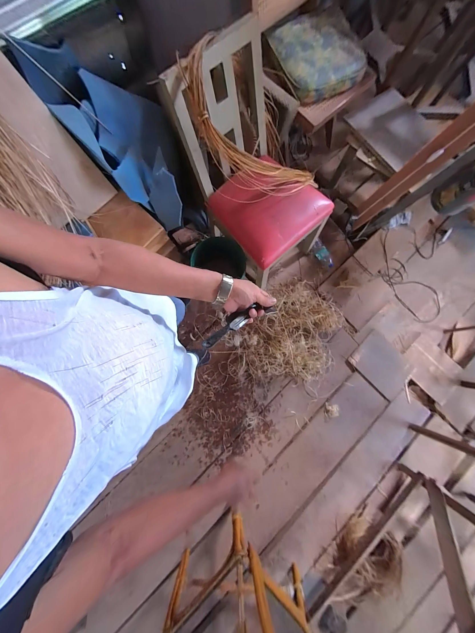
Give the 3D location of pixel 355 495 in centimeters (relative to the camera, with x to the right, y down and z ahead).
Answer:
(68.7, 104.4, 123.9)

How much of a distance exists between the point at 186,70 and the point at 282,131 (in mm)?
615

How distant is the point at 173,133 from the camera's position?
121.4cm

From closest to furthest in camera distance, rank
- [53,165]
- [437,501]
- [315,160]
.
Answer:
[53,165] < [437,501] < [315,160]

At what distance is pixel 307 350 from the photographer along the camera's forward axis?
130.8cm

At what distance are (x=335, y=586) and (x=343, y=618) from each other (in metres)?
0.281

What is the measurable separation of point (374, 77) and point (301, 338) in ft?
4.597

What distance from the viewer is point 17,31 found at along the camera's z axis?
0.736 meters

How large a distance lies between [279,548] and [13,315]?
1699mm

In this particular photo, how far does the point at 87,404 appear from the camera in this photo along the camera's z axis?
0.236m

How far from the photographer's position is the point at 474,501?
4.034 ft

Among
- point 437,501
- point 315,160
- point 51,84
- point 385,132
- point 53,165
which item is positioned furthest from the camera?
point 315,160

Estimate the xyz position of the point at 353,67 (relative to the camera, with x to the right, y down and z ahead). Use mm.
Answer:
(557, -1196, 1019)

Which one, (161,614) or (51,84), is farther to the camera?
(161,614)

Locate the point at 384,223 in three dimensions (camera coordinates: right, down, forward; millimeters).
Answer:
(904, -576, 1307)

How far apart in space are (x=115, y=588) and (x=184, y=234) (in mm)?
2070

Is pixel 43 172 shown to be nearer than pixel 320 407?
Yes

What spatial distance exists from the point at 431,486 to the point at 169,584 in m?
1.476

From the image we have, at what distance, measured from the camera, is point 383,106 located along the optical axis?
1176 mm

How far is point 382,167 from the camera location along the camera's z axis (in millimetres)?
1119

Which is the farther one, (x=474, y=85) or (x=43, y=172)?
(x=474, y=85)

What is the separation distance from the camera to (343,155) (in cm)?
137.2

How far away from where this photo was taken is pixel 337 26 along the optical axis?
3.363ft
